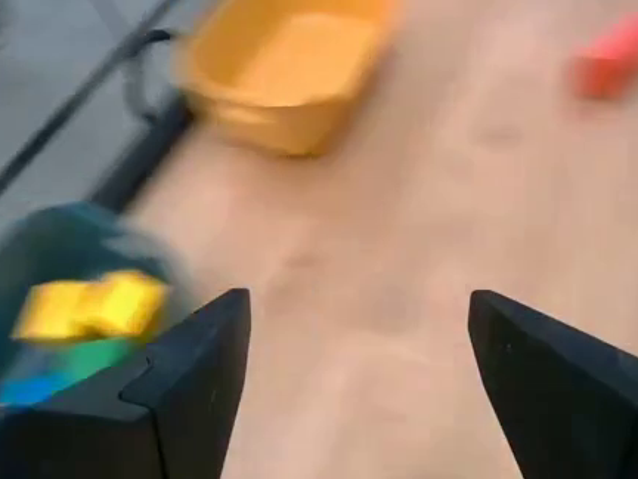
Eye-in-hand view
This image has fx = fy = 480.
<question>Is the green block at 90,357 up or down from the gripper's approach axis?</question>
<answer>Go down.</answer>
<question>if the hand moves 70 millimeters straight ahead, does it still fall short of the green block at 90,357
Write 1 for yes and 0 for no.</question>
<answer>1</answer>
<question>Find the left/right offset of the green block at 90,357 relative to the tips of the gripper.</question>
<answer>My estimate is 0.117 meters to the left.</answer>
